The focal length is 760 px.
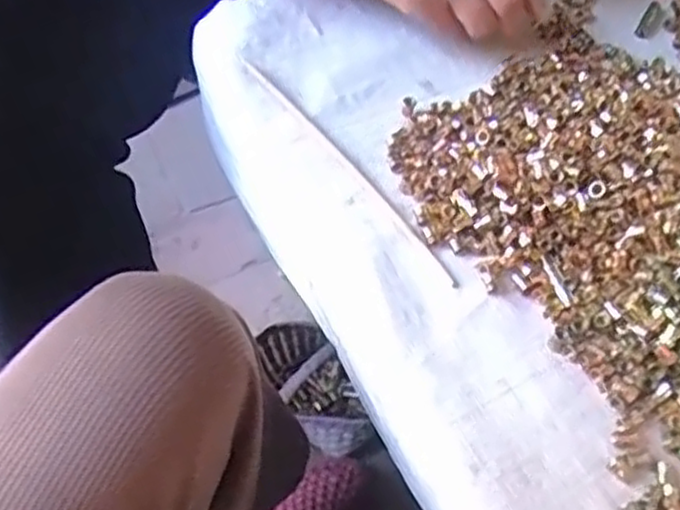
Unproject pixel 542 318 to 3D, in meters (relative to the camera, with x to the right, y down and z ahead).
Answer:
(0.112, 0.035, 0.416)

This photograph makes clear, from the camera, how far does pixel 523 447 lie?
0.374 meters

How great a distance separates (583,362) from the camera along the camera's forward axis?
40.1 centimetres

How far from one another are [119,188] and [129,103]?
0.075 metres

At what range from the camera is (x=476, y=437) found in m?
0.375

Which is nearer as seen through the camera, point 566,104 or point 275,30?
point 566,104

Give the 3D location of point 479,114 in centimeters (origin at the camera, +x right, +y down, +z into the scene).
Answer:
(9.1, -9.1, 49.4)

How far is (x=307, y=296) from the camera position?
1.487 feet

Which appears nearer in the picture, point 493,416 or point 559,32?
point 493,416

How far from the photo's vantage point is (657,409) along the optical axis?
1.257 feet

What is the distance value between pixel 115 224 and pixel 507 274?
377 millimetres

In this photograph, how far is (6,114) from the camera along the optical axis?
577mm

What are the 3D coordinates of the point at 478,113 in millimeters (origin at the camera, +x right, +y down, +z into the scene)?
(90, -92, 495)

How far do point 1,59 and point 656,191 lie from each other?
452 millimetres

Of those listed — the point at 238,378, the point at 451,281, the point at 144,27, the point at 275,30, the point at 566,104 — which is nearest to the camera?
the point at 238,378

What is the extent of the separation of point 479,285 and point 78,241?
0.392m

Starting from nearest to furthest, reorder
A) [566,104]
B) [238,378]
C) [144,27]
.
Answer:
[238,378]
[566,104]
[144,27]

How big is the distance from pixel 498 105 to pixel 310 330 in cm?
38.8

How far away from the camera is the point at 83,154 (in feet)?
2.026

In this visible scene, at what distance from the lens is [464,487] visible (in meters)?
0.360

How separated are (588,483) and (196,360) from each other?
0.649 ft

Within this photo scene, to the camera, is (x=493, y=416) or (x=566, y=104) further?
(x=566, y=104)

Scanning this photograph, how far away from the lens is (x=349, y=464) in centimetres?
76.1
